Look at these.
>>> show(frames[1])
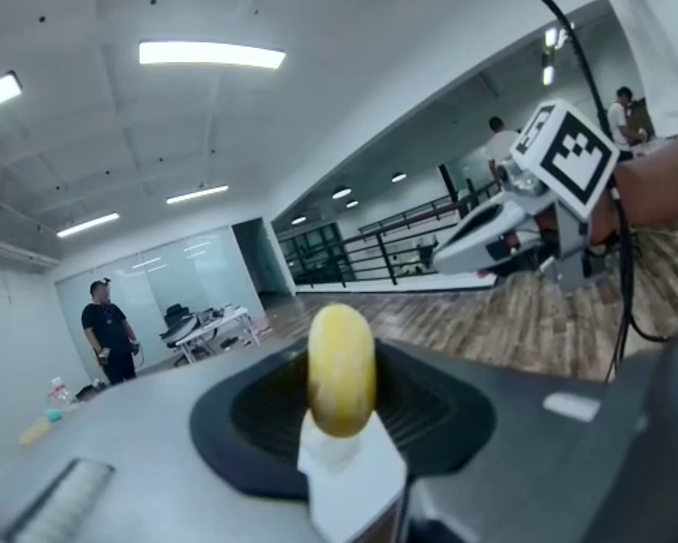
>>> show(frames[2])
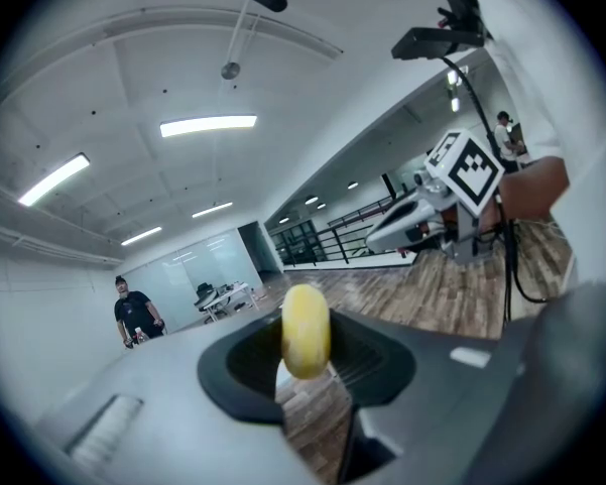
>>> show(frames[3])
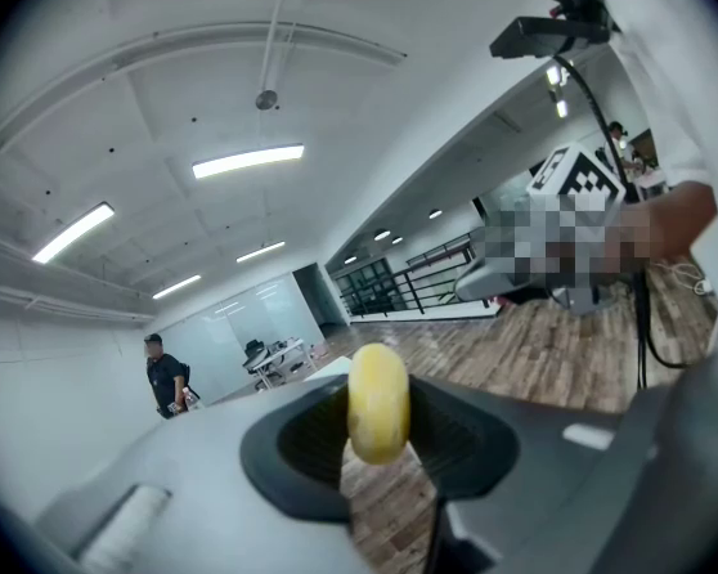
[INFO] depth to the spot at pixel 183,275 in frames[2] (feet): 13.3
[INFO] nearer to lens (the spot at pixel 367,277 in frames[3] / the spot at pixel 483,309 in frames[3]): spot at pixel 483,309 in frames[3]
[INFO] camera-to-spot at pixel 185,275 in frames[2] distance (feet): 13.4
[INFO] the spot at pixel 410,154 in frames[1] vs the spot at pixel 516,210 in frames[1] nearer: spot at pixel 516,210 in frames[1]
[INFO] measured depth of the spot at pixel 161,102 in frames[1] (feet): 5.8
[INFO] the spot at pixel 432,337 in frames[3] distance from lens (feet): 8.2
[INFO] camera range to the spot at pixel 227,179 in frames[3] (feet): 8.9
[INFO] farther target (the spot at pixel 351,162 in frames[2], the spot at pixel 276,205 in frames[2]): spot at pixel 351,162 in frames[2]
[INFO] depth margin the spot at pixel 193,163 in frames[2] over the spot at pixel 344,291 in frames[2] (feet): 1.7
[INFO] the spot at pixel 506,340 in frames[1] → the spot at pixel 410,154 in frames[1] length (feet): 22.6
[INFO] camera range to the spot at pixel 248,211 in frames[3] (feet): 13.0
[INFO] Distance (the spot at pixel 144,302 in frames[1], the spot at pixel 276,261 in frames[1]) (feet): 10.6
